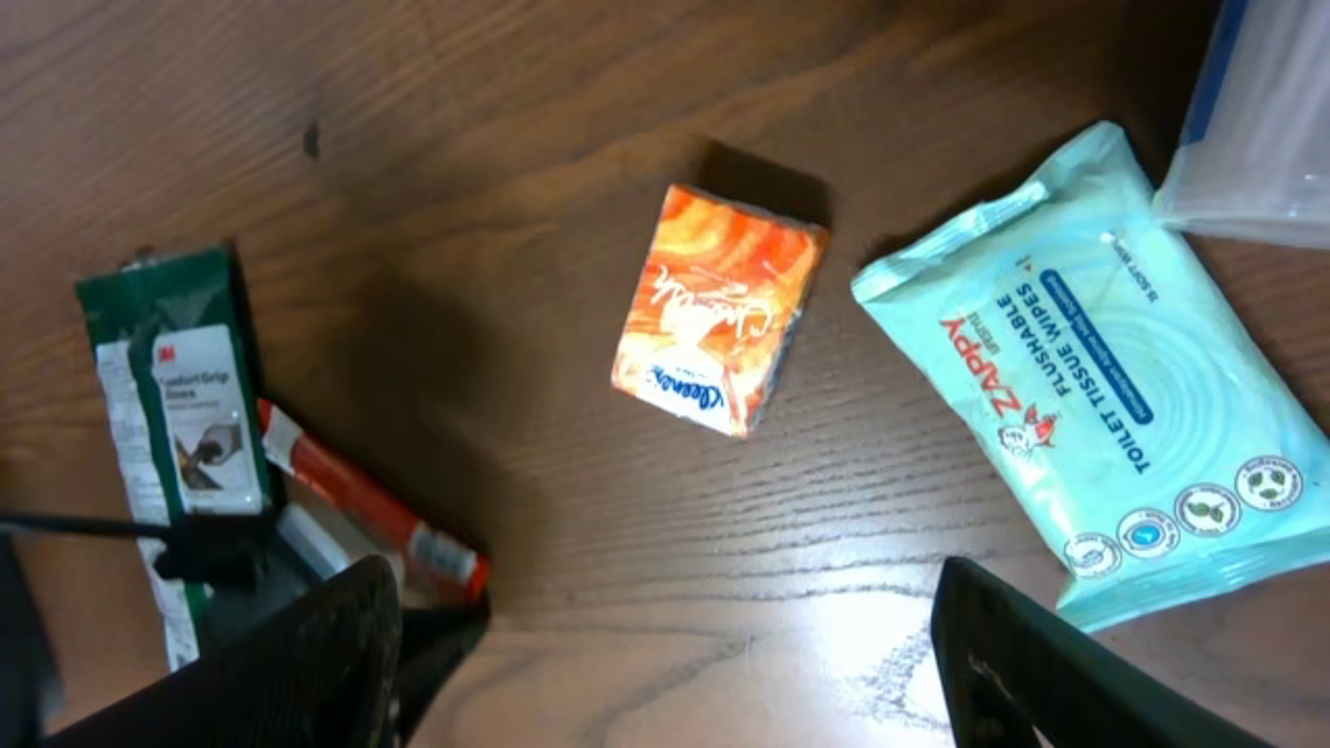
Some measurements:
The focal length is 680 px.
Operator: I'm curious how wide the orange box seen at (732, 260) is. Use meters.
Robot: 0.051 meters
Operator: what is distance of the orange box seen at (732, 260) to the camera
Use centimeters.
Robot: 21.3 centimeters
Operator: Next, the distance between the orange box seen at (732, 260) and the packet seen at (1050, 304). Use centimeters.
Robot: 9.2 centimeters
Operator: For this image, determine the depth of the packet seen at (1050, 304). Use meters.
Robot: 0.189 meters
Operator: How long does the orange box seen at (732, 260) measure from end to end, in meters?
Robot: 0.073 meters
